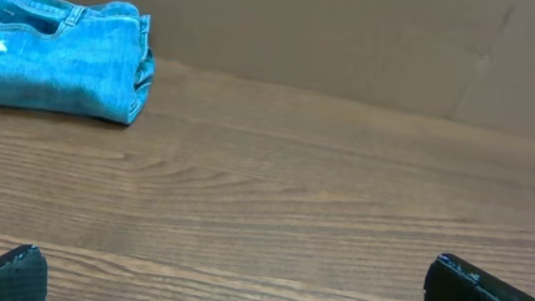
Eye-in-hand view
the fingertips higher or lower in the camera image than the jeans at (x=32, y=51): lower
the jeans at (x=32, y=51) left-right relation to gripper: left
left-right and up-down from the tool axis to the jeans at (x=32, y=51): left: 8.7in; down: 1.7in
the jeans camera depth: 16.9in
